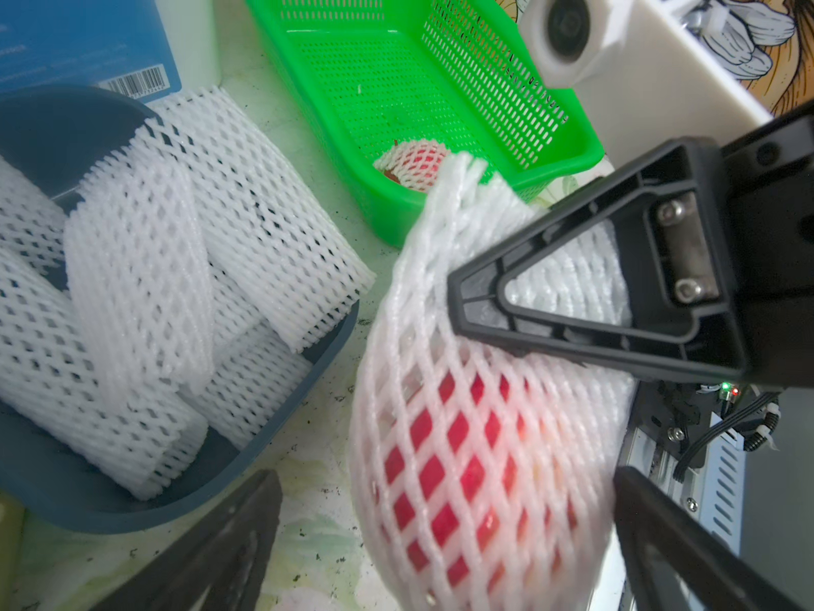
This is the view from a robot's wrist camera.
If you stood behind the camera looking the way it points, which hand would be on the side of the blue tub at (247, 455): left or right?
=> left
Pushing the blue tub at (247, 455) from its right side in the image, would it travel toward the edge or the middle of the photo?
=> the edge
